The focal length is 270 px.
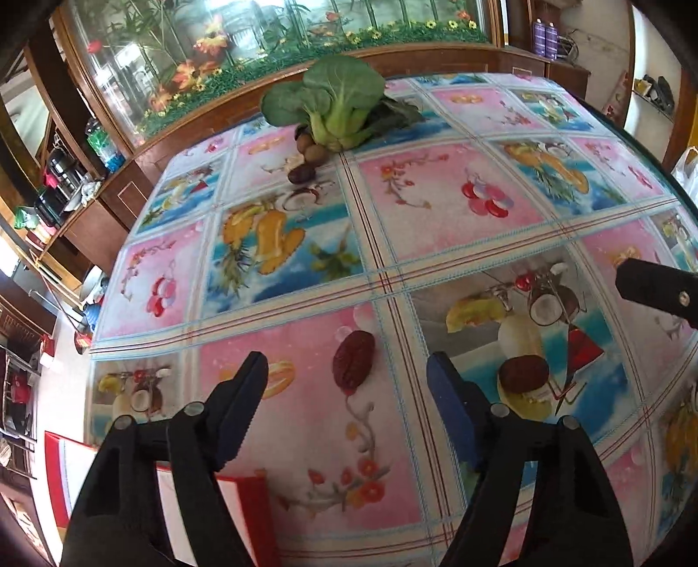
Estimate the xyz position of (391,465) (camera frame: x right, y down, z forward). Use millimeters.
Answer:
(22, 84, 106)

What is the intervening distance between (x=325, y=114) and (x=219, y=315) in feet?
0.669

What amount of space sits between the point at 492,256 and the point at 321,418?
139mm

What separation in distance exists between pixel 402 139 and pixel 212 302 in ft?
0.778

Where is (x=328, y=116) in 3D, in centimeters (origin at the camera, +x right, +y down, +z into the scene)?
(-1.7, -16.4, 21.9)

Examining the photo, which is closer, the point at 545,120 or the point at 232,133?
the point at 545,120

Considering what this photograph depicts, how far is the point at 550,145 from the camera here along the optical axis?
0.675 feet

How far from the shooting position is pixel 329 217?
0.662 feet

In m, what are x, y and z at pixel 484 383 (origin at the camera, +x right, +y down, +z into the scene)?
(0.070, 0.048, 0.116)

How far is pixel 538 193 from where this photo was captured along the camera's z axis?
171 millimetres

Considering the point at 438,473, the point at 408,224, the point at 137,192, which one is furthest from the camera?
the point at 137,192

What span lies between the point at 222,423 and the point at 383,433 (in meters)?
0.079

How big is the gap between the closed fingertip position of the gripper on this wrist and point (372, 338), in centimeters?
1.6

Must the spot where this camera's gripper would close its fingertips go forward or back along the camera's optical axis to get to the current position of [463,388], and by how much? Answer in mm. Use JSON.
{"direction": "back", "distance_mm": 49}

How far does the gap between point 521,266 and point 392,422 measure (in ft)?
0.398

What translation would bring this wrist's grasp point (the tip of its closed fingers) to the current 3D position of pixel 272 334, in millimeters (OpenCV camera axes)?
(-45, -6, 28)

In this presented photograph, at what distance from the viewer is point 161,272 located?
0.218 m

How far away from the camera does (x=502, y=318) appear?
0.131 m

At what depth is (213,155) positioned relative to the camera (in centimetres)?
33.6

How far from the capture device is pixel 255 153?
301mm

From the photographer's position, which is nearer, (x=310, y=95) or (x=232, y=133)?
(x=310, y=95)

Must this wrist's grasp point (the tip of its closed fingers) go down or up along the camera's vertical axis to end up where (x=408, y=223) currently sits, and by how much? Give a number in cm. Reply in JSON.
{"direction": "up", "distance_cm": 8.0}

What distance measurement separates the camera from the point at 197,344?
16.6 cm

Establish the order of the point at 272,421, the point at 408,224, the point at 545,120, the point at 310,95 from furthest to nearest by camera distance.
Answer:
the point at 545,120 > the point at 310,95 > the point at 408,224 > the point at 272,421

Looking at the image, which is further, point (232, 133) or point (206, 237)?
point (232, 133)

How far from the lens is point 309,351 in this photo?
0.147m

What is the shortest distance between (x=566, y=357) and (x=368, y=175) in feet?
0.674
